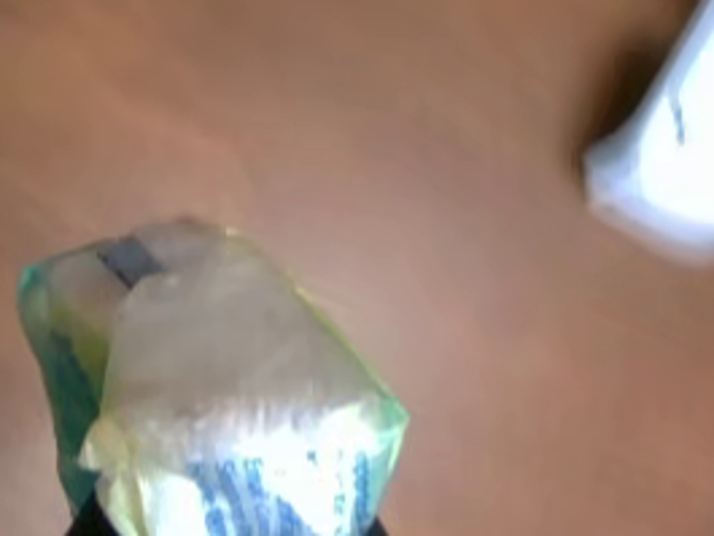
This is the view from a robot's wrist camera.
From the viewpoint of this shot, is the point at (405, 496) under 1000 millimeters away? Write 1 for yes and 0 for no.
1
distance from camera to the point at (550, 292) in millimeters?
It's 555 millimeters away.
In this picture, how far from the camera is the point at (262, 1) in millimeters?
Roughly 507 millimeters.
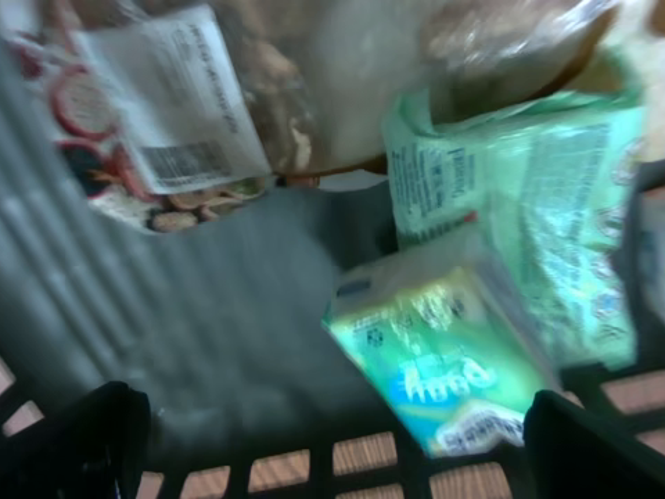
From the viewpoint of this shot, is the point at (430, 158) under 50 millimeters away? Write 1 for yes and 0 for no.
0
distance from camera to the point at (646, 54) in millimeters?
It's 118 millimeters away.
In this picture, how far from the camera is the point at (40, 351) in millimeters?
Roughly 188 millimeters.
